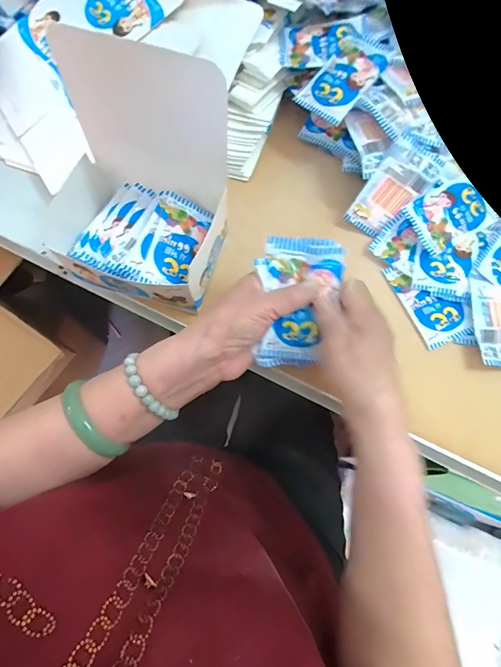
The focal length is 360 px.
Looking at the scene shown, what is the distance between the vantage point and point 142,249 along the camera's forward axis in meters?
0.355

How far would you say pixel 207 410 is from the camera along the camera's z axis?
59.0 cm

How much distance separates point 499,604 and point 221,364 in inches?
28.27

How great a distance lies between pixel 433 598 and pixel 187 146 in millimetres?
409

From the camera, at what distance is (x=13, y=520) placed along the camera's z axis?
0.222m

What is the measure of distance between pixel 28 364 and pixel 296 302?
390mm

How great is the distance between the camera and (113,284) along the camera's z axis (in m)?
0.355

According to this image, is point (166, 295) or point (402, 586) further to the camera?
point (166, 295)

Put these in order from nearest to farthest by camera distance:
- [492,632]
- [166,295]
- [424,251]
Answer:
[166,295] → [424,251] → [492,632]

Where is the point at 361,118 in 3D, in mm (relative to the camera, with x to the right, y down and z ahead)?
(127, -245, 410)

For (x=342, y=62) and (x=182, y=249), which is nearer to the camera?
(x=182, y=249)

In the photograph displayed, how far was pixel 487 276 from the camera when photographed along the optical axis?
39.6 centimetres

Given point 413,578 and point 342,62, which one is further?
point 342,62

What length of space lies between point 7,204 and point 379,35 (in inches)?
19.55

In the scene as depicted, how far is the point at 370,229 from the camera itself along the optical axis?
422mm

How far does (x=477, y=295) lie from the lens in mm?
391

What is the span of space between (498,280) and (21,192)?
581mm

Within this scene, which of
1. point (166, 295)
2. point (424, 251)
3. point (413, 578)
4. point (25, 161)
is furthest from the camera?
point (25, 161)

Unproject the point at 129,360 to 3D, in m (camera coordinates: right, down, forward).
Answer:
(-0.100, 0.022, 0.296)

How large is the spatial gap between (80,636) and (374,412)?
0.216m

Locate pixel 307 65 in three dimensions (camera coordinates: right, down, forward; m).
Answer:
(0.068, -0.321, 0.429)

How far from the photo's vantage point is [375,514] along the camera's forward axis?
0.852ft

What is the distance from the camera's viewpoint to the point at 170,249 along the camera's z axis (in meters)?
0.359
